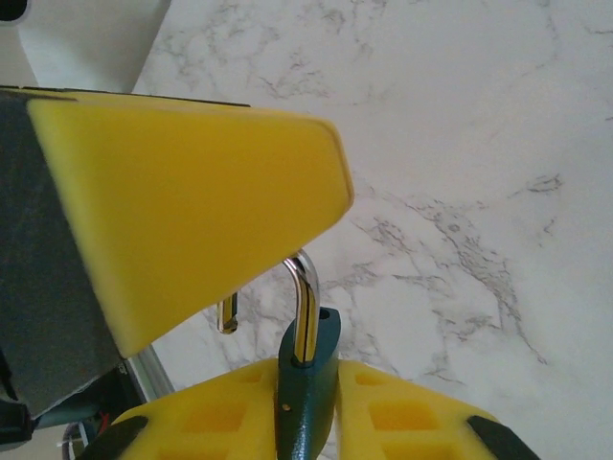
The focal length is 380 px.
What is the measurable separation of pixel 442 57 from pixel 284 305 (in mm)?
181

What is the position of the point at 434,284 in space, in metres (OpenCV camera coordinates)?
(0.066, 0.026, 0.195)

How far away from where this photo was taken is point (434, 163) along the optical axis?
20.6 centimetres

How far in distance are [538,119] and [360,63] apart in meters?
0.119

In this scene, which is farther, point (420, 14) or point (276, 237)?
point (420, 14)

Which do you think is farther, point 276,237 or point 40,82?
point 40,82

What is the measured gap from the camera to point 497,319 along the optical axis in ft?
0.570

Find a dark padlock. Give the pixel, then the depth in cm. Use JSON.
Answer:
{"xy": [308, 368], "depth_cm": 7.8}

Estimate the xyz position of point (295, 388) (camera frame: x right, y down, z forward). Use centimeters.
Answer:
(-0.2, 3.2, 7.7)

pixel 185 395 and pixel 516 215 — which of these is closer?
pixel 185 395

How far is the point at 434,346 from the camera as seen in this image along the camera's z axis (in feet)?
0.623

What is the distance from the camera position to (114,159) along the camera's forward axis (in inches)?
1.81

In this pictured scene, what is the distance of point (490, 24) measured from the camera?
19.9cm

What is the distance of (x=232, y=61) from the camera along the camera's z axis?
0.345 meters

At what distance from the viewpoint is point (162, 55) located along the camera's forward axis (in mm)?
438

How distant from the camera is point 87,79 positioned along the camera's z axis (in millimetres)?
502

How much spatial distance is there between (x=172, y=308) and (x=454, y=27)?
229 millimetres

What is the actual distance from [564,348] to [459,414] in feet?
0.407
